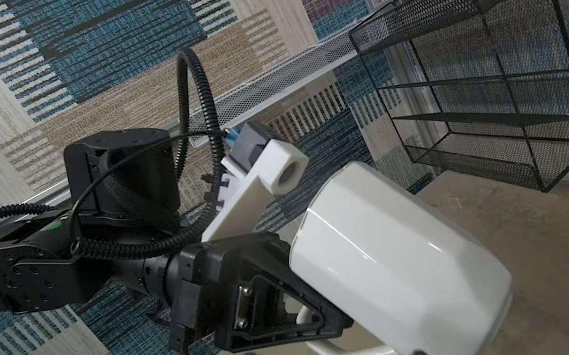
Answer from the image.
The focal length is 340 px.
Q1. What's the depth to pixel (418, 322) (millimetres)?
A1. 155

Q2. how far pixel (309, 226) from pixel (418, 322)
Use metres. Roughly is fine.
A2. 0.07

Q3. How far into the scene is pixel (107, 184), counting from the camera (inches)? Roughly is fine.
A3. 10

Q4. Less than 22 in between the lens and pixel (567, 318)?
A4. yes

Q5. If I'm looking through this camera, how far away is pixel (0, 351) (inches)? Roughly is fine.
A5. 27

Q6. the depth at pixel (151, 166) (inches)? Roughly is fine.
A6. 10

